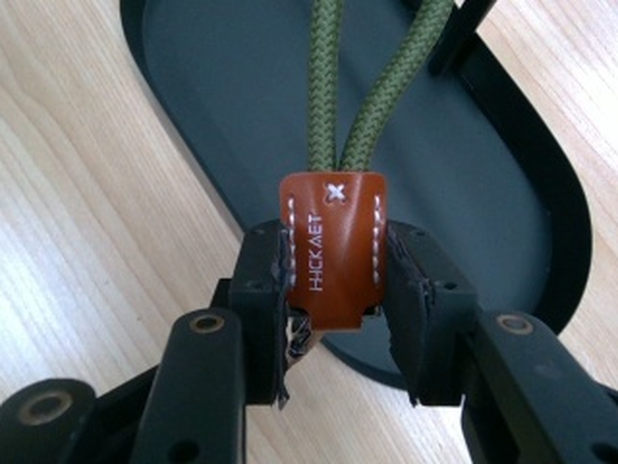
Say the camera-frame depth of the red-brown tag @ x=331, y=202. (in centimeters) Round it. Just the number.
9
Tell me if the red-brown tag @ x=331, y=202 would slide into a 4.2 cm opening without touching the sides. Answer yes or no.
yes
